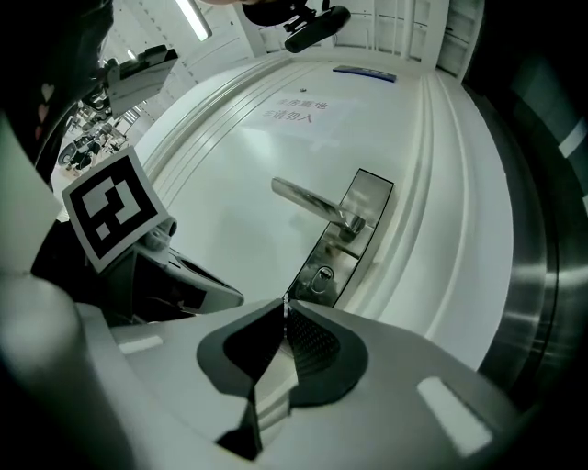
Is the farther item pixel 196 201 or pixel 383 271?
pixel 196 201

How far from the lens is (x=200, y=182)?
33.3 centimetres

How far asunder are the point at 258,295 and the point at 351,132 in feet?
1.277

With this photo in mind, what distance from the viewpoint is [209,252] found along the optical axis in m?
0.259

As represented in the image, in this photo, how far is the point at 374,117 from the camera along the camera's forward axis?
26.9 cm

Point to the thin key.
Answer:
(287, 300)

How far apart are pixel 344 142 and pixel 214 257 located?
0.365 meters

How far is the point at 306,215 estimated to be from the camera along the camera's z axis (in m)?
0.234

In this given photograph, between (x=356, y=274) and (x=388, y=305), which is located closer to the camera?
(x=388, y=305)

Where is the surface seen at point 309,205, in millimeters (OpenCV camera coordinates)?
(21, -33, 173)

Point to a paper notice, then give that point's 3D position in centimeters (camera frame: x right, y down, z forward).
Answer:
[295,114], at (0.7, -33.7, 32.8)

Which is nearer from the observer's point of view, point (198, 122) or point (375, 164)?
point (375, 164)

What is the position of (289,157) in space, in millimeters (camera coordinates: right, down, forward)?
(-6, -161, 281)

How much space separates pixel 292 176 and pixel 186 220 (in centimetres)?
28.5

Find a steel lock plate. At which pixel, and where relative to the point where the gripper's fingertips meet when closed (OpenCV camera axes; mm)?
(345, 240), offset (86, -40, 91)

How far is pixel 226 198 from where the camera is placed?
28.8 cm

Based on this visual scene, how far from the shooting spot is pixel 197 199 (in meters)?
0.315

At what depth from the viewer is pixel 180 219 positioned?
313mm

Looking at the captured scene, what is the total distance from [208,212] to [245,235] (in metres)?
0.128

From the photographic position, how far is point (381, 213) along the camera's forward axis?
20.4 centimetres
